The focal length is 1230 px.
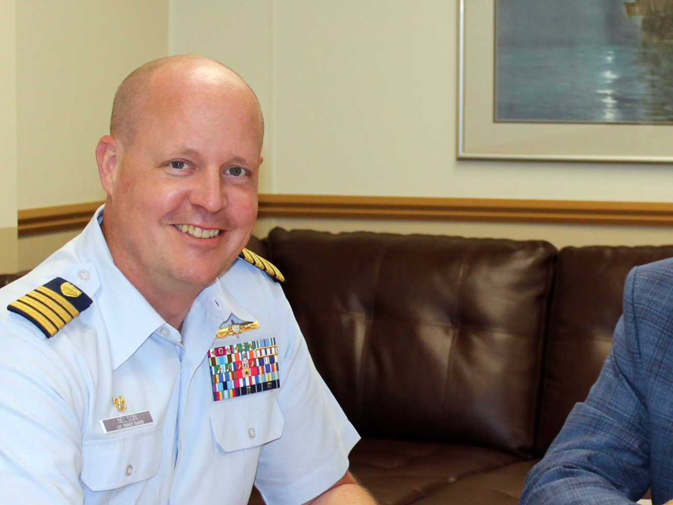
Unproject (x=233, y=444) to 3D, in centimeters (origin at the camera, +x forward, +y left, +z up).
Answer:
(168, 14, -26)

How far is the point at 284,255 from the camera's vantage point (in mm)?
3877

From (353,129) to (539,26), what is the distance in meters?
0.72

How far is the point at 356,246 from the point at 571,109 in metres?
0.88

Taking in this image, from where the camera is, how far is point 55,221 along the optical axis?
369cm

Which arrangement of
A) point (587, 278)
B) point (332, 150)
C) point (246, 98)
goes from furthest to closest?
point (332, 150) > point (587, 278) > point (246, 98)

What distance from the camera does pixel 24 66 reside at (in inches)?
139

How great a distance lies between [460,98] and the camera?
4.15 m

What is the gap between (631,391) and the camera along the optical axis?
1897 mm

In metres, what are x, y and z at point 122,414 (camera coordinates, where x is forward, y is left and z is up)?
(1.54, 0.26, -0.20)

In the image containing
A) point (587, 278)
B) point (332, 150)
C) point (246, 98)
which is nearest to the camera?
point (246, 98)

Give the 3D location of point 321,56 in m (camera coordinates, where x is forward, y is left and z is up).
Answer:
(4.30, 0.05, 0.67)

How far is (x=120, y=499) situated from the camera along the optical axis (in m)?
1.55

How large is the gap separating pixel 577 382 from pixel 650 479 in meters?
1.55

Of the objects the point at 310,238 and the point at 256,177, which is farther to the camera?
the point at 310,238

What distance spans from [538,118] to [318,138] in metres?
0.77

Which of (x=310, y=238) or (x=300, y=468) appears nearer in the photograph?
(x=300, y=468)

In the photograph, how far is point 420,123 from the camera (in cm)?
421

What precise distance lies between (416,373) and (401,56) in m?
1.19

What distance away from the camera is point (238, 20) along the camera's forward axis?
437 centimetres

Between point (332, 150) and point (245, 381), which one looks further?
point (332, 150)

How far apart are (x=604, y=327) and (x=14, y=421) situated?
7.86ft

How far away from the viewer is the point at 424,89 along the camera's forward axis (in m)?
4.20
